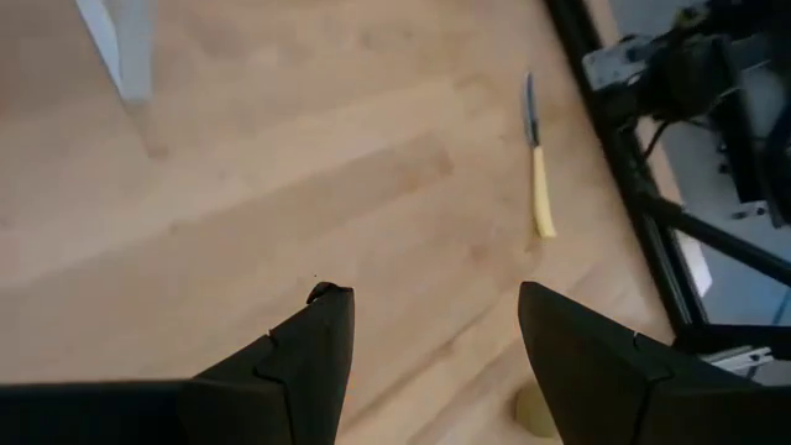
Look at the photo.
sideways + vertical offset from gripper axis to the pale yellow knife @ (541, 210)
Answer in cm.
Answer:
Right 15.4 centimeters / down 8.5 centimeters
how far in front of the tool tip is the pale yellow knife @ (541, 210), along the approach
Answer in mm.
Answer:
344 millimeters
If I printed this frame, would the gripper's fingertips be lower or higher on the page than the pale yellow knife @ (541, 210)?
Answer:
Lower
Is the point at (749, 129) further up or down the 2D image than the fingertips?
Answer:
Up
